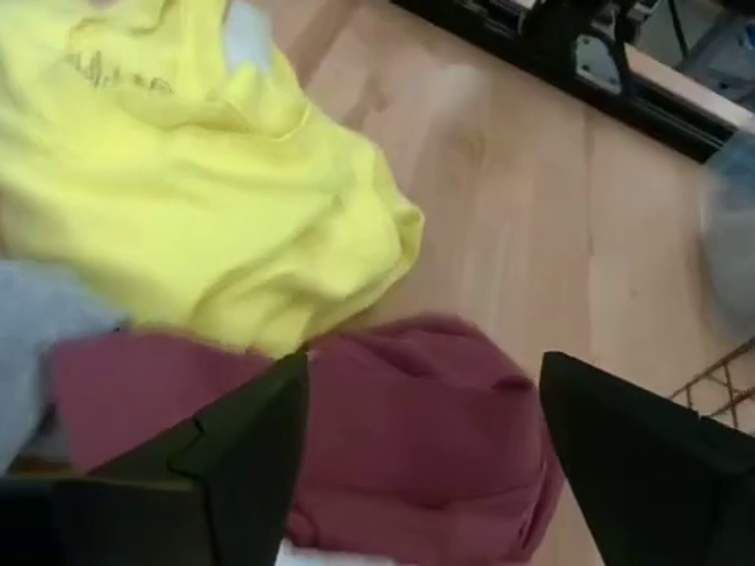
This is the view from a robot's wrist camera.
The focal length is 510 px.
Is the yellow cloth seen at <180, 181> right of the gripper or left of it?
left

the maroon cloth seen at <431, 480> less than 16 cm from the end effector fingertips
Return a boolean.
true

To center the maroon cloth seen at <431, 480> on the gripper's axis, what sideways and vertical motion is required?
1.0 cm right; 7.7 cm down

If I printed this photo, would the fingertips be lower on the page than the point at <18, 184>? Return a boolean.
true

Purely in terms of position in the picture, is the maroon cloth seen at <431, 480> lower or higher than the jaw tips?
lower

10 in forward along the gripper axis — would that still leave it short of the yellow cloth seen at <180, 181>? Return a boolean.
false

